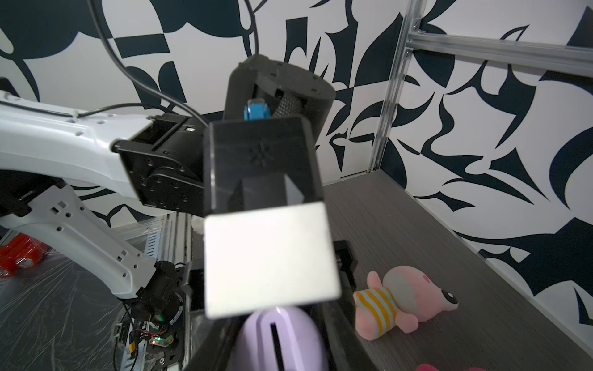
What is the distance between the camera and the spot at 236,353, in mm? About 76 millimeters.
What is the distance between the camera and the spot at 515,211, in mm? About 448 millimeters.
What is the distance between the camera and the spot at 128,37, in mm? About 421 millimeters.
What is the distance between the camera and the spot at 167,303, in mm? About 405 millimeters.
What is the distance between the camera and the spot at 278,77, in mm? About 132 millimeters.
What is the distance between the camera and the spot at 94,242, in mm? About 301 millimeters.
